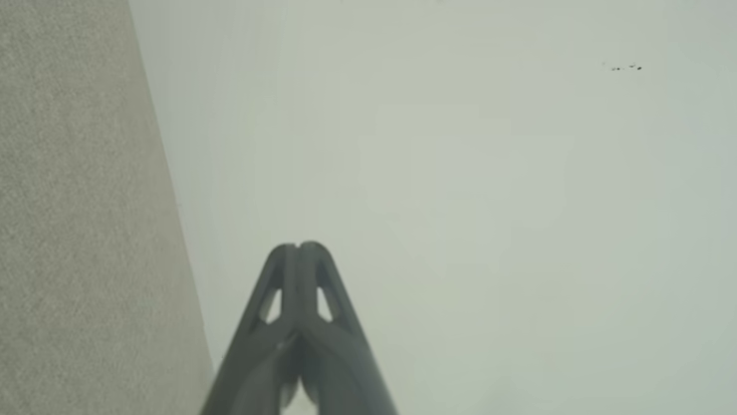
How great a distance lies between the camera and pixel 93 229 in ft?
0.84

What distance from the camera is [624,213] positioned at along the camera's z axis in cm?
61.5

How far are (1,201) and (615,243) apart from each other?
638mm

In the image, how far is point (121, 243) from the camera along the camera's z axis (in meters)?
0.29

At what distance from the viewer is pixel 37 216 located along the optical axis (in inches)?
8.22

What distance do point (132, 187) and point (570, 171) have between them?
0.48 metres

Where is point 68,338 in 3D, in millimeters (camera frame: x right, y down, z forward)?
(-150, 66, 229)

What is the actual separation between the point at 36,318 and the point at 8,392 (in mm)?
33

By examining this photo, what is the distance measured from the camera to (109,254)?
27.4 cm

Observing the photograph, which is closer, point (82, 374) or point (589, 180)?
point (82, 374)

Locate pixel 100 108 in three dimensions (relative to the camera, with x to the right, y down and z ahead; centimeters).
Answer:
(-15.7, -5.9, 27.4)

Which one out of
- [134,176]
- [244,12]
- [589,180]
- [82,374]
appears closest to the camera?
[82,374]

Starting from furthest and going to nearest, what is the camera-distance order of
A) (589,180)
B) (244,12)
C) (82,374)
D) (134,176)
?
(589,180) > (244,12) > (134,176) > (82,374)

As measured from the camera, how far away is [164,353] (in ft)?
1.16

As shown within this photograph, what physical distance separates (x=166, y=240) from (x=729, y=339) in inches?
29.23

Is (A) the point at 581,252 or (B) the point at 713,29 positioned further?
(A) the point at 581,252

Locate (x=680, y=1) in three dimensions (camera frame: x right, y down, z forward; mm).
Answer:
(306, -203, 511)

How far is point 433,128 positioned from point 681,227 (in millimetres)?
327

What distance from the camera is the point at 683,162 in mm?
587

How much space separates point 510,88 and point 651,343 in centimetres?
42.6

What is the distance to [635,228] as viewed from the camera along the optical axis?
0.62 m

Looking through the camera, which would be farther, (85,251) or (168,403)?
(168,403)

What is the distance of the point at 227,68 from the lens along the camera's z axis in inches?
21.14
